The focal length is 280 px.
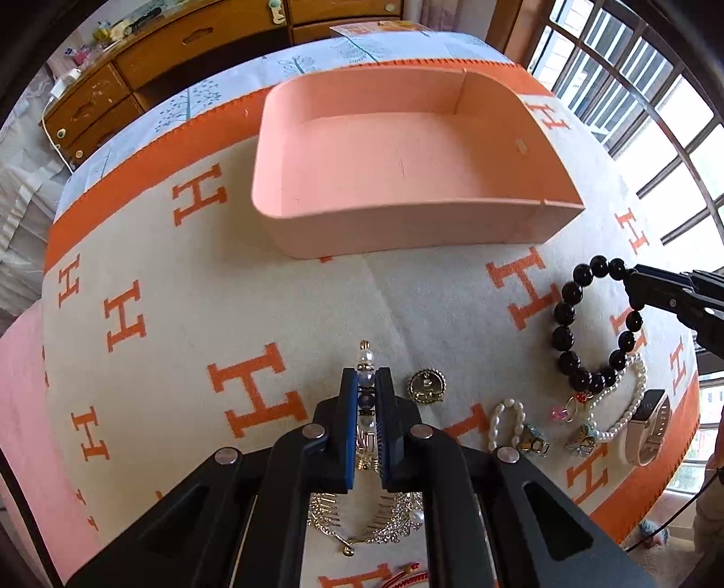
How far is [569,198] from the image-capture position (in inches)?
4.94

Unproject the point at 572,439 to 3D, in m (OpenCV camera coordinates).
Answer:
(0.139, 0.093, 0.125)

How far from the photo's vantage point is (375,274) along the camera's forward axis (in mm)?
155

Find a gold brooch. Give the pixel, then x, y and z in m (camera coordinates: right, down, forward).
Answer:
(427,385), at (0.033, 0.046, 0.134)

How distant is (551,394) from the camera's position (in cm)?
13.5

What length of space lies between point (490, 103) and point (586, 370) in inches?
8.04

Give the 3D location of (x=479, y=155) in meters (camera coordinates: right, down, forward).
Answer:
(0.088, -0.106, 0.179)

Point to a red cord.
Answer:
[407, 576]

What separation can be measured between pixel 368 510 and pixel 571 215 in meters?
0.20

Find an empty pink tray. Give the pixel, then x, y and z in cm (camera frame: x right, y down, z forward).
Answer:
(471, 225), at (5.8, -3.7, 13.7)

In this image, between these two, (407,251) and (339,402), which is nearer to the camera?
(339,402)

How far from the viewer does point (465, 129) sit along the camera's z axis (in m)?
0.19

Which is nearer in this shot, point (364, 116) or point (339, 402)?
point (339, 402)

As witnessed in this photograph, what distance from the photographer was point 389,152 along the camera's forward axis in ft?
0.58

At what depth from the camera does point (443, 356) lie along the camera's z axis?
0.14 meters

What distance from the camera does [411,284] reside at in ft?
0.50

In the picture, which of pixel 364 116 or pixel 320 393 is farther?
pixel 364 116

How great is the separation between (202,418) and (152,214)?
16.1 centimetres

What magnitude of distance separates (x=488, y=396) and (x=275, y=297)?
132 millimetres

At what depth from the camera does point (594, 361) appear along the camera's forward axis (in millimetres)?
139
